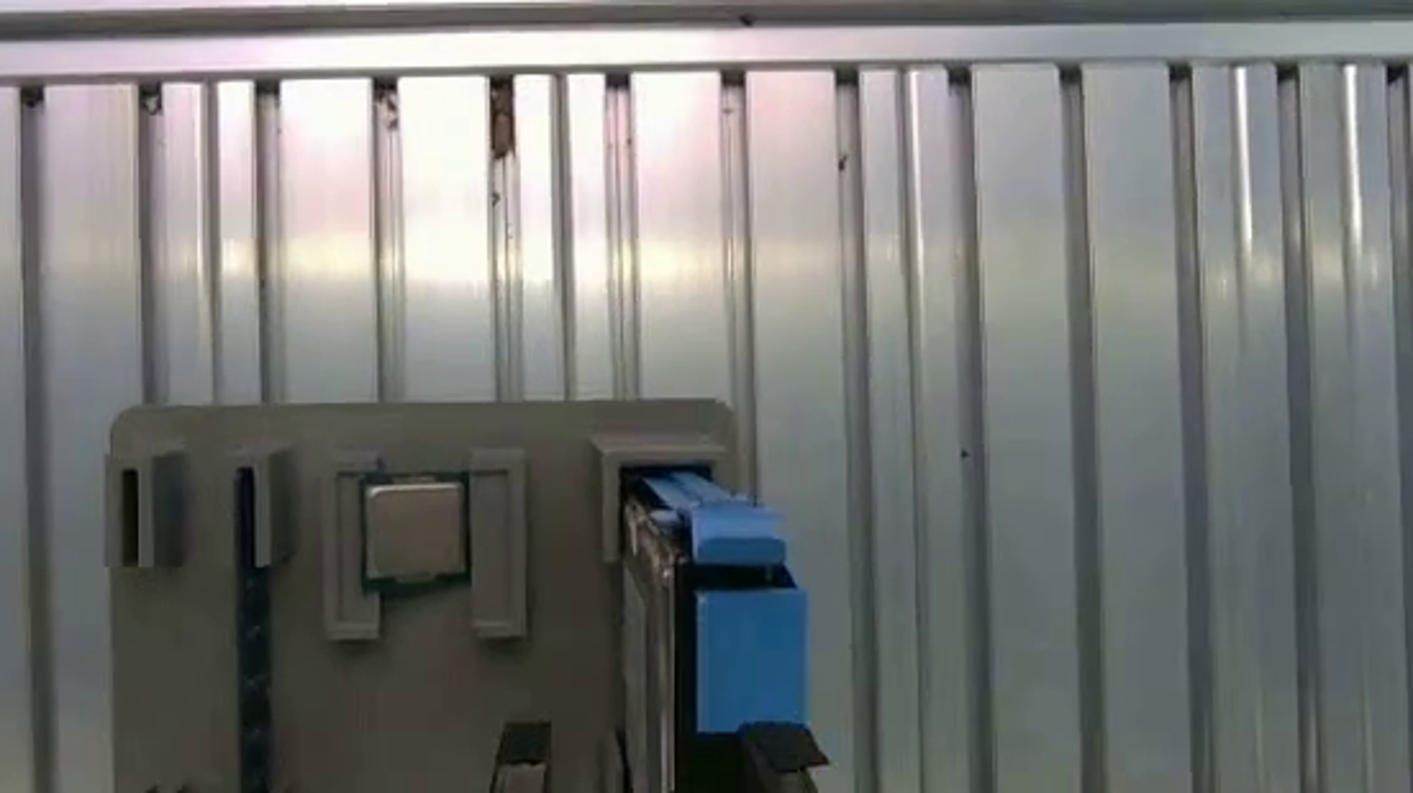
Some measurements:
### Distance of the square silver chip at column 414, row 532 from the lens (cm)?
32.9 cm

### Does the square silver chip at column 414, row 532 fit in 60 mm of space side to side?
Yes

